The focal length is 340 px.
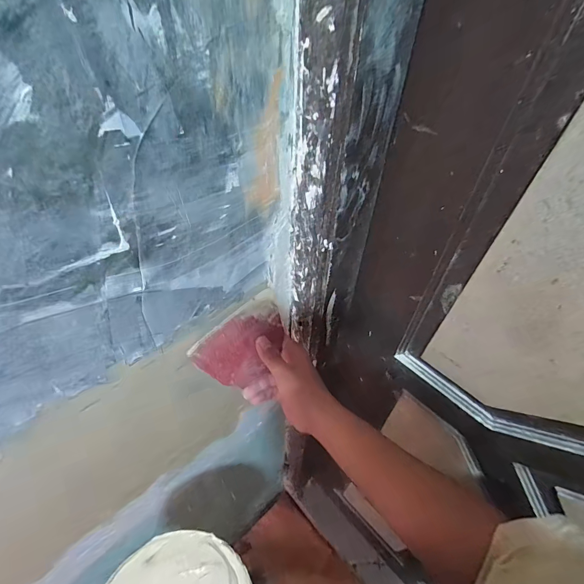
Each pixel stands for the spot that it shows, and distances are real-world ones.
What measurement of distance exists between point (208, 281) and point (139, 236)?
97mm

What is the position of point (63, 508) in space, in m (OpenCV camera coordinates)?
(-0.315, 0.298, 0.457)

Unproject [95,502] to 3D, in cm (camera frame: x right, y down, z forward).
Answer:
(-28.4, 30.3, 48.0)

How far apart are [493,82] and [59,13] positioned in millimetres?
285

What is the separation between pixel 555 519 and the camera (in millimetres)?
350

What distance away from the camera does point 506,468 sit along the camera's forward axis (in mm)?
467

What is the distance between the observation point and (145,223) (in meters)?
0.260

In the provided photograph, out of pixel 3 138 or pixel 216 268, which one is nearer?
pixel 3 138

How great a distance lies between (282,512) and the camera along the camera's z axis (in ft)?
4.056

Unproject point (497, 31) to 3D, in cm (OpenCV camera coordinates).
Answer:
(14.9, -18.8, 24.6)

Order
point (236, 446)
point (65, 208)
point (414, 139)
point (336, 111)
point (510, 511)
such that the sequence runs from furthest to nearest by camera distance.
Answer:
point (236, 446), point (510, 511), point (414, 139), point (336, 111), point (65, 208)

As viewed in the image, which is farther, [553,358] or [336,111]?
[553,358]

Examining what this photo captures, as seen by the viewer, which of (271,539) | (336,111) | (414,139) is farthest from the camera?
(271,539)

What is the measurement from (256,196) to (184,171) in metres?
0.082

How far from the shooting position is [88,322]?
27.3cm

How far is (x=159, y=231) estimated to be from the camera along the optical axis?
0.273 metres

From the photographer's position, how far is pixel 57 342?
0.866 ft

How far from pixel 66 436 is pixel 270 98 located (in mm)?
499

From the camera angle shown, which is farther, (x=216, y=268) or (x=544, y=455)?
(x=544, y=455)

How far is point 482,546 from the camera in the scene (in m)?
0.323

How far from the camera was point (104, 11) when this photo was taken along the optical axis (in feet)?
0.577

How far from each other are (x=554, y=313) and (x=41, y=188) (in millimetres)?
418

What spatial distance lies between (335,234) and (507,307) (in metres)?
0.192
